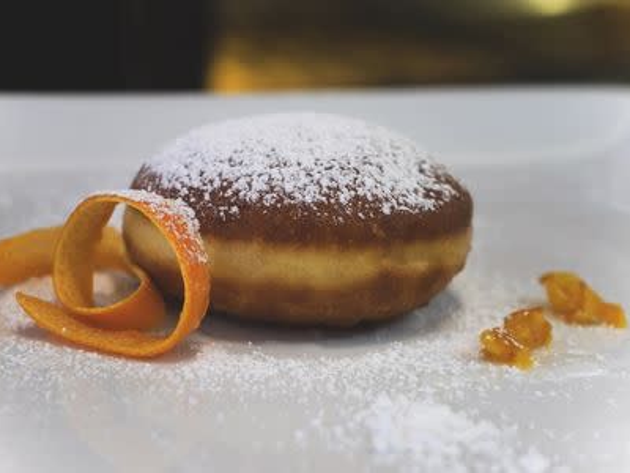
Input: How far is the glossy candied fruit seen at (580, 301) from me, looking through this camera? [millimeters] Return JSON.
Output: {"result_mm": 339}
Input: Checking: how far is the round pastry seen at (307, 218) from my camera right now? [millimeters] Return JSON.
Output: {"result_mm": 312}
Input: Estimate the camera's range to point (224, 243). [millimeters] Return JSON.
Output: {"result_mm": 313}
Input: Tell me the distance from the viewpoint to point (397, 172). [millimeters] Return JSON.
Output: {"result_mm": 329}
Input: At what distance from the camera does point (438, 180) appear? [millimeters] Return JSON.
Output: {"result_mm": 336}
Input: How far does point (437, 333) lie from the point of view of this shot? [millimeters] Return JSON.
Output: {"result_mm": 328}
